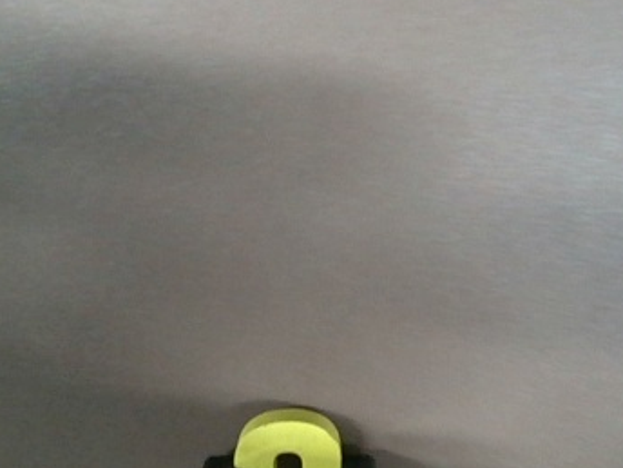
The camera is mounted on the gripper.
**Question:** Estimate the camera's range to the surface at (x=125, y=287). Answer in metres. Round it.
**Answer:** 0.16 m.

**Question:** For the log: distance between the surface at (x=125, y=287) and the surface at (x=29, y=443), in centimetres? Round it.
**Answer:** 5 cm.

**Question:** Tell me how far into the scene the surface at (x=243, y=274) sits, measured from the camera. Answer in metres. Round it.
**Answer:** 0.16 m.

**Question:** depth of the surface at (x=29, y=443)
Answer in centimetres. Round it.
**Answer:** 17 cm.

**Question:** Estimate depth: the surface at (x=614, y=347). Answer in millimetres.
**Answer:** 152 mm.

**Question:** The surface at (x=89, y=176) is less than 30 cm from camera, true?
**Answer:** Yes.

